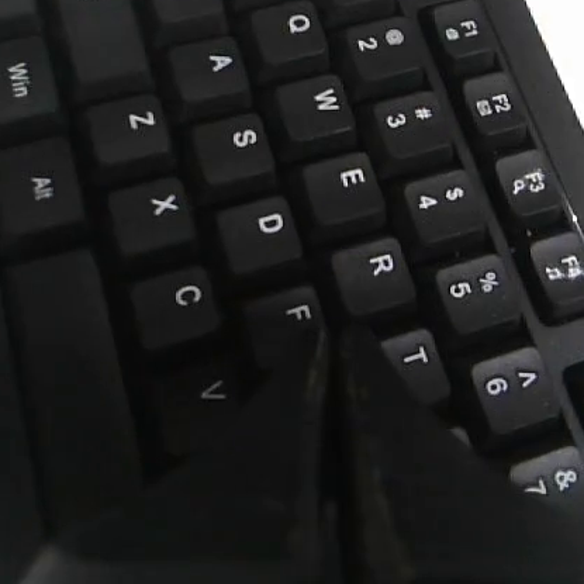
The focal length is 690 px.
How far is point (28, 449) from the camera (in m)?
0.123
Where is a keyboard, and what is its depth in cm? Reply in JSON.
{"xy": [194, 142], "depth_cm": 14.0}
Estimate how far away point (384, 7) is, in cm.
15.7
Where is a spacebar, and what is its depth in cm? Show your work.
Pixel: (76, 403)
Opposite edges: (26, 400), (121, 378)
Span in the image = √((121 − 26)² + (400 − 378)²) = 98 px
True span ≈ 1.7 cm
Distance from the camera = focal length × true span ÷ span in the image = 690 × 1.7 ÷ 98 = 12.0 cm
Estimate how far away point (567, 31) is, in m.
0.190
